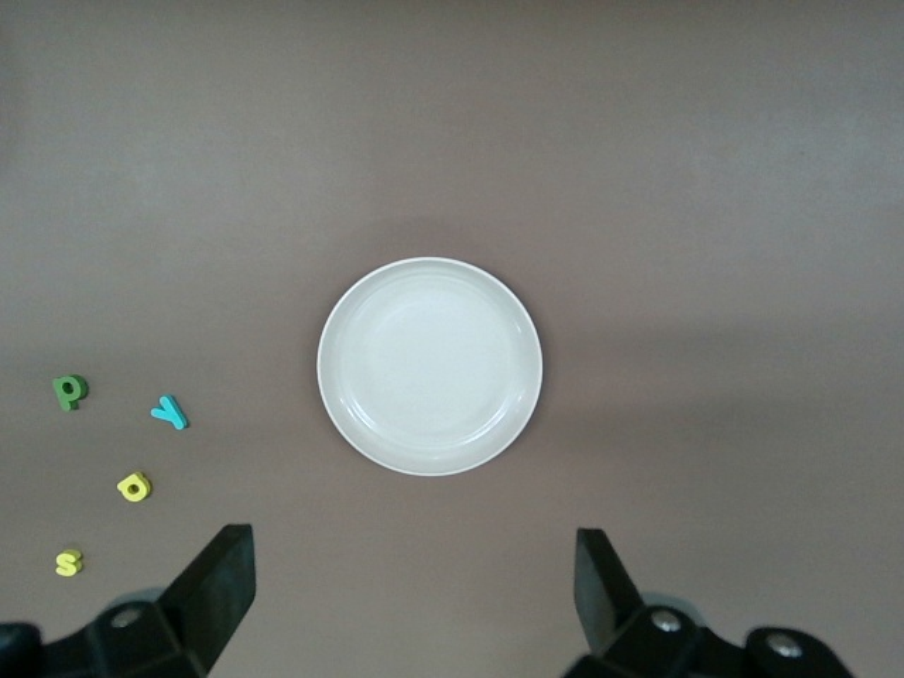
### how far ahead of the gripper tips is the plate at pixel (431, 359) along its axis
339 millimeters

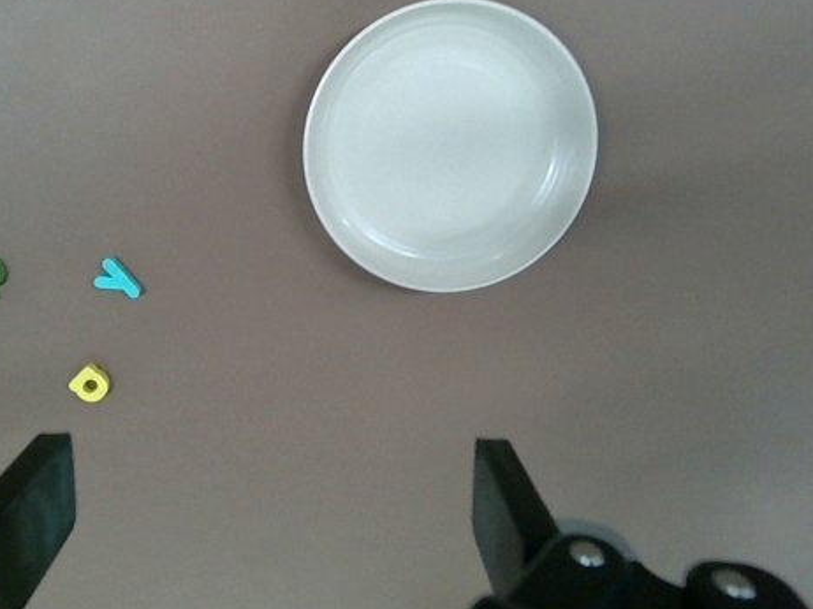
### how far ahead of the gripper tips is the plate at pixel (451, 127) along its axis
317 millimeters

